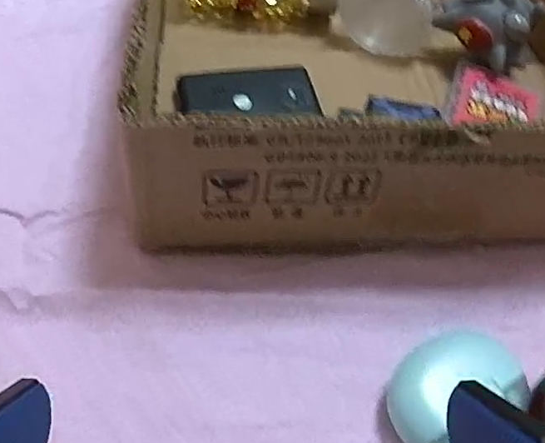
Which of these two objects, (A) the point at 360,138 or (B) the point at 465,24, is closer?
(A) the point at 360,138

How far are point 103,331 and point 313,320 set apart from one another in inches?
3.34

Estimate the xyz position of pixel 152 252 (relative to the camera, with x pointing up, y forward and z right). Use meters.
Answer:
(-0.013, 0.262, -0.051)

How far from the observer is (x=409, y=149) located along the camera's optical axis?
0.23m

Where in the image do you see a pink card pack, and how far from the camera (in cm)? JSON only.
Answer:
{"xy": [492, 98], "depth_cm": 31.4}

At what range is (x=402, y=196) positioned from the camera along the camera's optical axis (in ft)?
0.81

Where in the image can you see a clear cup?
[392,2]

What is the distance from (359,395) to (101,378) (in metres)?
0.10

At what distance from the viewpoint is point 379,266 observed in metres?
0.27

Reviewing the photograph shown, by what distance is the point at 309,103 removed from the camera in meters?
0.30

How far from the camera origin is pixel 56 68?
332 millimetres

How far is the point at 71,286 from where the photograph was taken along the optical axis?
0.807 ft

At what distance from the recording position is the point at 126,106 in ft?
0.69

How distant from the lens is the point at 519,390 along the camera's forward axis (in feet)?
0.72

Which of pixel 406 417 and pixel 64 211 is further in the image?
pixel 64 211

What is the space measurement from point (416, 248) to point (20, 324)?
177mm

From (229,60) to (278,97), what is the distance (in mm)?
50

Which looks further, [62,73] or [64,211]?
[62,73]

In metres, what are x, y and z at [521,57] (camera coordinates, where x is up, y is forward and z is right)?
(0.094, 0.323, 0.141)
